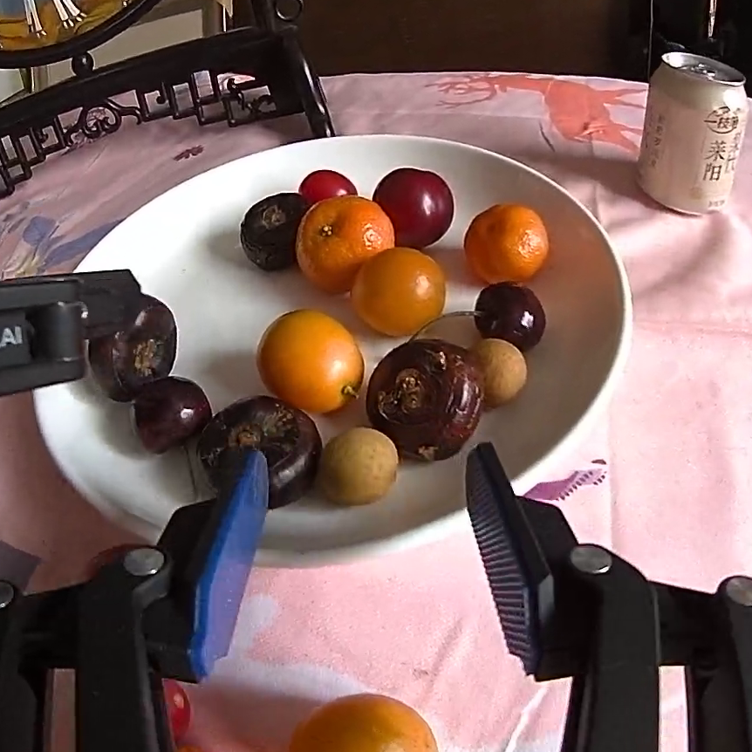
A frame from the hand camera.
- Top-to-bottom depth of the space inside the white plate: 30 mm
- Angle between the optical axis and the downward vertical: 41 deg
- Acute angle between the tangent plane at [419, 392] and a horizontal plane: 33 deg
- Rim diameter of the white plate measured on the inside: 240 mm
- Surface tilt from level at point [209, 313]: 1 deg
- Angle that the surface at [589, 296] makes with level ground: 43 deg
